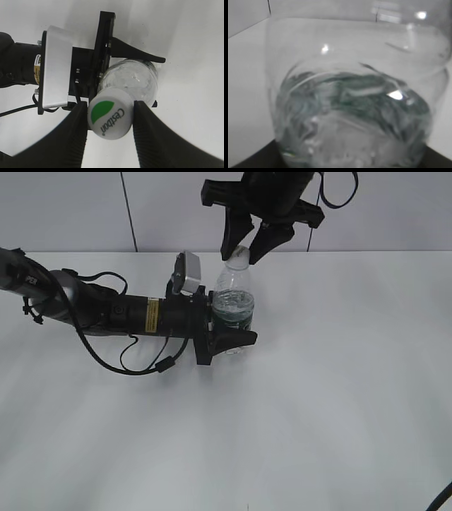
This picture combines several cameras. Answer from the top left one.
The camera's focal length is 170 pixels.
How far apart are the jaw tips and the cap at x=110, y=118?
0.009 metres.
